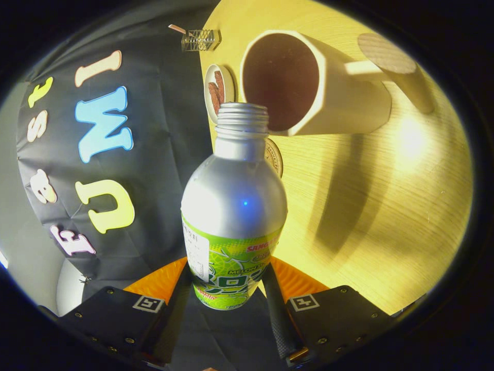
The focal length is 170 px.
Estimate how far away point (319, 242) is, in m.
0.219
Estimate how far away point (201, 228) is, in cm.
8.2
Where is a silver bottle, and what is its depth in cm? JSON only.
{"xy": [235, 197], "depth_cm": 7.7}
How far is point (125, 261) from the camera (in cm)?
79.9
